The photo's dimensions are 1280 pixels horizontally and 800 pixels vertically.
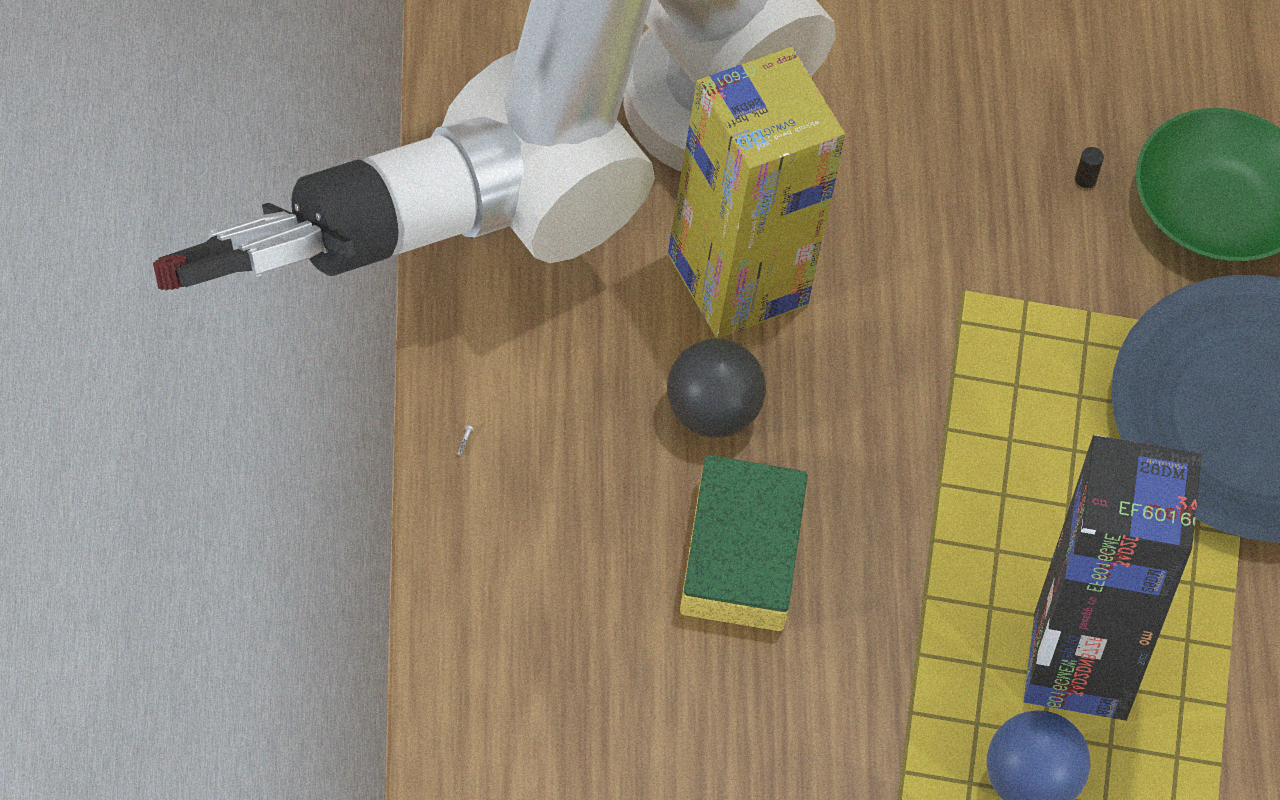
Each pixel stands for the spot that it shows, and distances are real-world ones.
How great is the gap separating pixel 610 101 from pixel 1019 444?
375 millimetres

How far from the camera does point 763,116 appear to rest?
3004mm

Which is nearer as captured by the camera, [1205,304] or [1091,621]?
[1091,621]

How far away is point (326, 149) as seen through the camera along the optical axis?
415.0 cm

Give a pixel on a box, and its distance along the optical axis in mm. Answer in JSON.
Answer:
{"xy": [1112, 576], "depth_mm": 2876}

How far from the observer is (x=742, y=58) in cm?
310.5

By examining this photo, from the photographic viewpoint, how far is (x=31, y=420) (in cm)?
397.4

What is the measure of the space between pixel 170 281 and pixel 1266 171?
2.644 ft

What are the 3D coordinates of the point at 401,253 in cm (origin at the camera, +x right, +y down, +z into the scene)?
(-16.4, -10.1, 317.2)

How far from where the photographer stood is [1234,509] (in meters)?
3.106

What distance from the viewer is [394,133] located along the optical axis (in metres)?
4.166

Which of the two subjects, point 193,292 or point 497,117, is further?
point 193,292

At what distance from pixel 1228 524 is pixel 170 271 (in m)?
0.727

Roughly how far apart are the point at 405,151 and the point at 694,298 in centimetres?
25.5

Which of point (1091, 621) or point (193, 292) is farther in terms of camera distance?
point (193, 292)

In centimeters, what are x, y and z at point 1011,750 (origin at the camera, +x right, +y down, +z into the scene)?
(23.7, 22.4, 294.2)

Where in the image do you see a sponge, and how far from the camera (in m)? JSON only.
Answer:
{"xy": [744, 543], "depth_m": 3.036}

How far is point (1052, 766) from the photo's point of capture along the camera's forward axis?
2.935 m

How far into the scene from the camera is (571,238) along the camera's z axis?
121.21 inches
